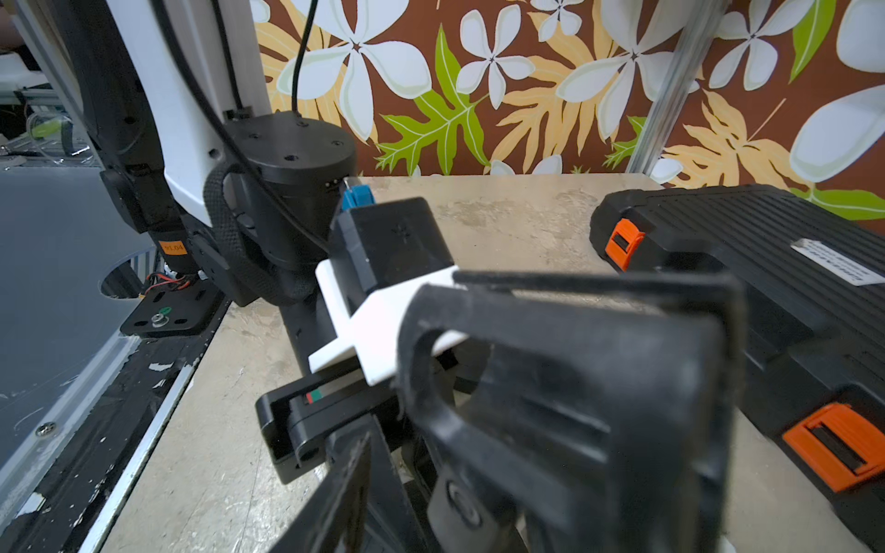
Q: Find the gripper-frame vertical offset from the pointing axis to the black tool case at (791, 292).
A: down 43 millimetres
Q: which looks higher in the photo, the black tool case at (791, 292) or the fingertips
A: the black tool case at (791, 292)
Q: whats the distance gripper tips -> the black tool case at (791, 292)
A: roughly 347 millimetres
